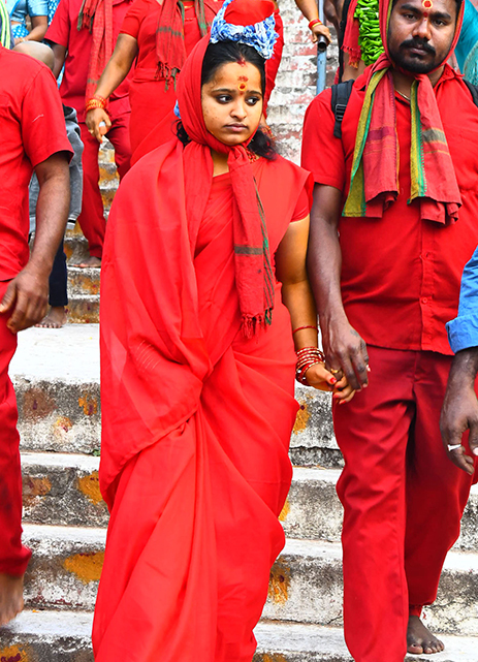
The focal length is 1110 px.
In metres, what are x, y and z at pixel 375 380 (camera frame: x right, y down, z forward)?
(0.42, 0.15, 3.49)

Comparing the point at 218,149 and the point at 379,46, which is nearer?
the point at 218,149

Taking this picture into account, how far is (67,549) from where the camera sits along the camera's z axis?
13.3 feet

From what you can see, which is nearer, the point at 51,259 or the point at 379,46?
the point at 51,259

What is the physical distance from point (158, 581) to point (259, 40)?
1635 mm

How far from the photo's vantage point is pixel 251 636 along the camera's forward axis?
3.16 metres

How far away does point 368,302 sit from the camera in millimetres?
3577

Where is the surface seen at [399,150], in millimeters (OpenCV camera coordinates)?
(504, -570, 3519)

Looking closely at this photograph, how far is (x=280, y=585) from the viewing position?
4028mm

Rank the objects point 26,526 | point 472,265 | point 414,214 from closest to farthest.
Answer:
point 472,265 → point 414,214 → point 26,526

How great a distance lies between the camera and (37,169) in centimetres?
389

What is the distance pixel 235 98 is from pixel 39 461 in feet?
6.19

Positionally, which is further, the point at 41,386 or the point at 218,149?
the point at 41,386

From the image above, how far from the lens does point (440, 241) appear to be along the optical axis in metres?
3.51

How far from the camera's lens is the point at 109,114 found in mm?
7029

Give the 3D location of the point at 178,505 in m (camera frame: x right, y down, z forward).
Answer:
(-0.17, 0.48, 3.07)

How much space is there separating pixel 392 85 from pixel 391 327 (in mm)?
774

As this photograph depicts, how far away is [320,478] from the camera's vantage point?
4.49 metres

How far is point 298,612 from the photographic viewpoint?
4023 millimetres

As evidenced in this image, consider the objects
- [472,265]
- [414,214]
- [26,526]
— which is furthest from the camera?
[26,526]

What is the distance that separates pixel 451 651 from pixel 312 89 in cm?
564

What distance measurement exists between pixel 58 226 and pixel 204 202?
2.54 feet

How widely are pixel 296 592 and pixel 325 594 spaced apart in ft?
0.34
